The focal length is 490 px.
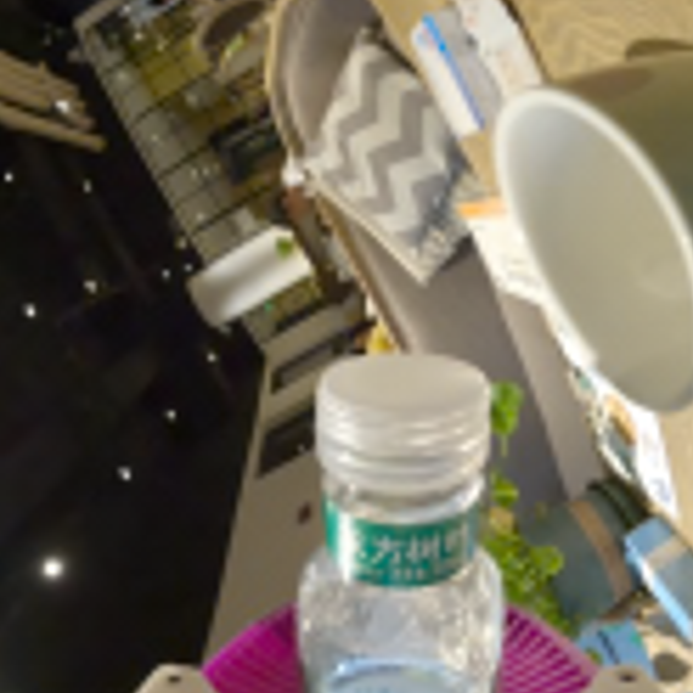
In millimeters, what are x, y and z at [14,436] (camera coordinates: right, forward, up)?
(-2084, 2490, -467)

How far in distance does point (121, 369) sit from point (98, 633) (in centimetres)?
248.1

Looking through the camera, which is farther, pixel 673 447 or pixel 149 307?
pixel 149 307

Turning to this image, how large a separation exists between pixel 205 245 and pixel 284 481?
12.029 ft

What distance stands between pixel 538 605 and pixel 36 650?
2542mm

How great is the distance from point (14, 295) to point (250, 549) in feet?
8.27

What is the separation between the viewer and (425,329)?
54.73 inches

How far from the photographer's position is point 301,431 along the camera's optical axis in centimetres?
432.2

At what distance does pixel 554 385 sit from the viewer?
1.18m

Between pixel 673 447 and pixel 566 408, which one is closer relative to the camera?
pixel 673 447

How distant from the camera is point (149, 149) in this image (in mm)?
5572

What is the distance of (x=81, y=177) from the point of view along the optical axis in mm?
4701

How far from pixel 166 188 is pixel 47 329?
3.09 meters

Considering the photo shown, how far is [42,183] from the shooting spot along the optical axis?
12.718 feet

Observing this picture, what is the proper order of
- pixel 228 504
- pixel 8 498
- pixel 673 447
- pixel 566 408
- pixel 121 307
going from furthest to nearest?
pixel 121 307 > pixel 228 504 > pixel 8 498 > pixel 566 408 > pixel 673 447

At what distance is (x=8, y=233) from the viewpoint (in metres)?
3.17

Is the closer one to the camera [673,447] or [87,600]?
[673,447]

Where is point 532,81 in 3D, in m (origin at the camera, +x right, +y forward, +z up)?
(0.102, 0.243, 0.159)

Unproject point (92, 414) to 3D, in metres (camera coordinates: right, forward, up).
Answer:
(-1.937, 3.361, -0.447)

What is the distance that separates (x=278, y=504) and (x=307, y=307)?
3.53 m

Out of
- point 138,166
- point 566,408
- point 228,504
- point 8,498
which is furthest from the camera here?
point 138,166

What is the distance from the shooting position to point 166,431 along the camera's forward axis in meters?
4.17

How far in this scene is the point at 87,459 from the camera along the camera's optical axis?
3.05 metres
